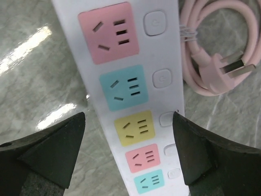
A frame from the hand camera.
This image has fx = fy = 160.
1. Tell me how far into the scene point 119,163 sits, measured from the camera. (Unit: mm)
164mm
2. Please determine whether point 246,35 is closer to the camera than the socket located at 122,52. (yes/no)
no
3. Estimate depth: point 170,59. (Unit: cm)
12.1cm
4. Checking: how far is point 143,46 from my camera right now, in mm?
113mm
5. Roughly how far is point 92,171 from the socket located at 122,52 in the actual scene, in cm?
16.4cm
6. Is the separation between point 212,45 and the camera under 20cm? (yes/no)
yes
